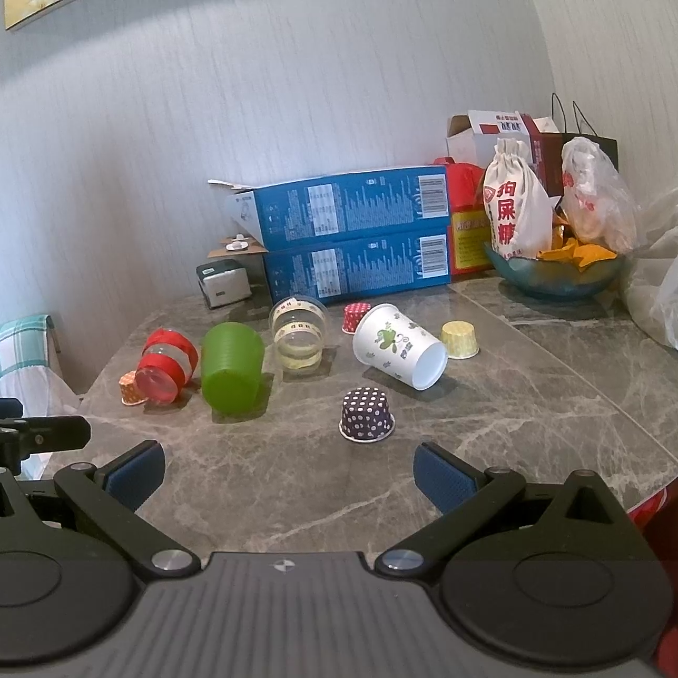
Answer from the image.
Would a robot be mistaken if it reported that the white printed paper cup at pixel (389, 341) appears left of the green cup at pixel (231, 348) in the camera image?
yes
A sideways reach starts at the white printed paper cup at pixel (389, 341) and ends at the green cup at pixel (231, 348). Which image direction is that, left or right?
left
Suppose you trimmed away the right half of the picture. Would most of the bowl at pixel (559, 281) remain?
no
